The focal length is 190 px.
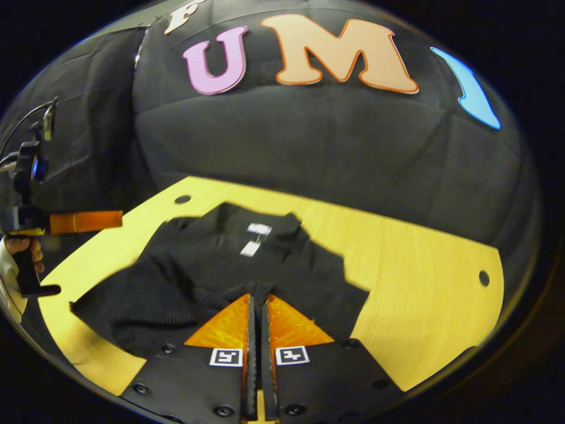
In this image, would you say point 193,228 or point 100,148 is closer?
point 193,228

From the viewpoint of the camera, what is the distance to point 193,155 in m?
0.618

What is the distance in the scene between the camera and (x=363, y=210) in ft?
1.659

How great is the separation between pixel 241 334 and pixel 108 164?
3.113 ft

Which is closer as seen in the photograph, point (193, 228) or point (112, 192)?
point (193, 228)

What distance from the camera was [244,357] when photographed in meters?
0.057

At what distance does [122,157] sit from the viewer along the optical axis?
64.3cm

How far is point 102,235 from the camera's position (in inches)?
13.80

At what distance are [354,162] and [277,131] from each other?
21.8 cm

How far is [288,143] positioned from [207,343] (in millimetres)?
511

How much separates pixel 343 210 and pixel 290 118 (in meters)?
0.296

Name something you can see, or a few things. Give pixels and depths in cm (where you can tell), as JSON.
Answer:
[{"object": "label", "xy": [257, 228]}, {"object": "garment", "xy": [210, 259]}, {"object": "black cloth wall", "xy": [327, 141], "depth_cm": 45.4}]

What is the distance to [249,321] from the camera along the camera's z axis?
91 mm

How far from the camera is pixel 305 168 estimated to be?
20.32 inches

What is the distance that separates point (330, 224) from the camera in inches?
17.02

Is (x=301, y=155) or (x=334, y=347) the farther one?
(x=301, y=155)

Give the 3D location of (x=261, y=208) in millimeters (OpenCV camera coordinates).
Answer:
(-50, -12, 469)

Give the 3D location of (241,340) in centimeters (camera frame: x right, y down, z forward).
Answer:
(-1.7, 6.8, 7.1)
